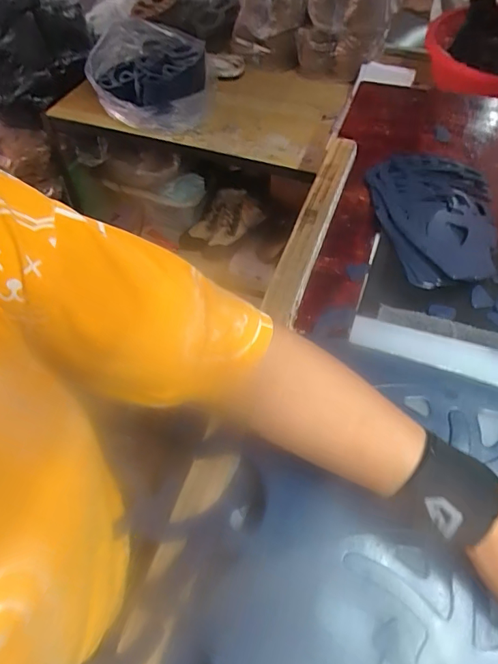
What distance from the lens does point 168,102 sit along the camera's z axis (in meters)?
1.055

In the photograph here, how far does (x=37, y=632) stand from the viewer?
224mm

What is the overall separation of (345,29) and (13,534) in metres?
1.255

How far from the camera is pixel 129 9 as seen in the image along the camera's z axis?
1.329m

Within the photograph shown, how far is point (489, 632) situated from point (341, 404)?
0.172 meters

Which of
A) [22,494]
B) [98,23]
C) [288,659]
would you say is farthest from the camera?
[98,23]

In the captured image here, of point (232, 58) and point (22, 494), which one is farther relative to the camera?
point (232, 58)

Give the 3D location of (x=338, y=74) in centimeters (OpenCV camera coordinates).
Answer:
(23.3, -67.4, 118.5)

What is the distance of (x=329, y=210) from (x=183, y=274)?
341 mm

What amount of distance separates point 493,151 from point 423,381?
472 millimetres

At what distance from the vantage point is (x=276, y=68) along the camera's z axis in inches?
47.45

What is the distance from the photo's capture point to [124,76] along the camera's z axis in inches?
43.16

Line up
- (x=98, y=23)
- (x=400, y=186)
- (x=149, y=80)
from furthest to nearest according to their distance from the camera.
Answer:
(x=98, y=23), (x=149, y=80), (x=400, y=186)

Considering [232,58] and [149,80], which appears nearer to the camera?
[149,80]

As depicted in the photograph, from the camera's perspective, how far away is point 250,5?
1.148 meters

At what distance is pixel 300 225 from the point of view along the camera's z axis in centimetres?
55.8

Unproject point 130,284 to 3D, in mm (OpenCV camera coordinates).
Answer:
(-68, -27, 259)

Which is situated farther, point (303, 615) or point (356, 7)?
point (356, 7)

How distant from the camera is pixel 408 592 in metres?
0.300

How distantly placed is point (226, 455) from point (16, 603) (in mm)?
197

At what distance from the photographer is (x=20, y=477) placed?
0.709 feet

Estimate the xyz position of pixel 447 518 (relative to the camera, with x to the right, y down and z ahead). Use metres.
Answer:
(0.119, 0.112, 0.272)

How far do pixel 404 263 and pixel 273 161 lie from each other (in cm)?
60.3
